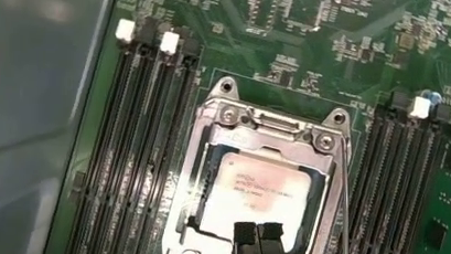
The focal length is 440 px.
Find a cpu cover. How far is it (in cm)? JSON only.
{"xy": [274, 126], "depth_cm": 20.3}
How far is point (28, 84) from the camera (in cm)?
15.1
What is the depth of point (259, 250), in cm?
13.5
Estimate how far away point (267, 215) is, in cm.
20.0
